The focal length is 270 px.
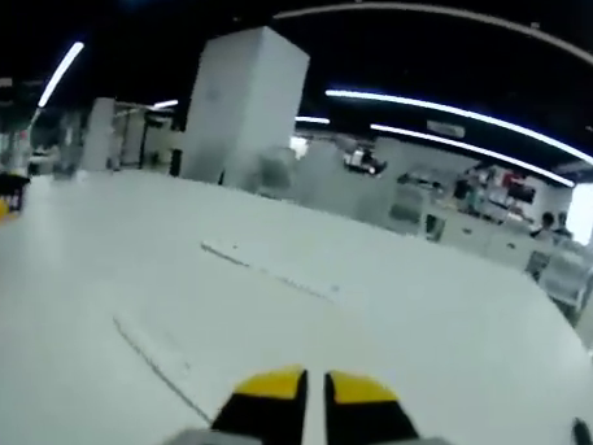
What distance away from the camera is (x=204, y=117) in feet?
9.855

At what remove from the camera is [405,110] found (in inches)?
180.65

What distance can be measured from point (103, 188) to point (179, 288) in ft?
2.560

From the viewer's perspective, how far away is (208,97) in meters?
2.970

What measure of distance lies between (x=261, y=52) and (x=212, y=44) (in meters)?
0.882

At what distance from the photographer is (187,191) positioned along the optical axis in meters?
0.985

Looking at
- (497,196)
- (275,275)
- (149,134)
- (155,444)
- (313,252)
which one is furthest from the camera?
(149,134)

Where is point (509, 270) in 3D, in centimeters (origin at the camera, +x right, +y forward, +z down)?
(66.3, 65.4, 13.9)

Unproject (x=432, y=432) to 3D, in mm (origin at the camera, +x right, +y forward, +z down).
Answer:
(103, 143, 160)

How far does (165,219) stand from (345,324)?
1.563 feet

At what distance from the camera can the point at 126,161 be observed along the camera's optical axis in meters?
4.700

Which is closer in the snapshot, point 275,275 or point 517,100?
point 275,275

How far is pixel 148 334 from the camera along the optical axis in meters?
0.218

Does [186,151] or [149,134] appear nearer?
[186,151]

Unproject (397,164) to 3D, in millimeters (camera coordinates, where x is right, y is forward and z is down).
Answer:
(1894, 4832, -1126)

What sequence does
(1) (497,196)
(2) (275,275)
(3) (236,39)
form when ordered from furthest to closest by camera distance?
(1) (497,196), (3) (236,39), (2) (275,275)

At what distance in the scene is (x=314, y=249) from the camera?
554 millimetres

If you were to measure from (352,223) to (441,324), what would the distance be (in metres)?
0.590

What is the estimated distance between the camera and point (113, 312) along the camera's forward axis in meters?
0.232

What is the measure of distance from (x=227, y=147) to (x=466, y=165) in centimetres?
406.2

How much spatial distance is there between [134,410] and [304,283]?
29.4cm

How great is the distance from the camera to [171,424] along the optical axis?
0.131 meters

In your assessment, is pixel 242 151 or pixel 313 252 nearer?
pixel 313 252
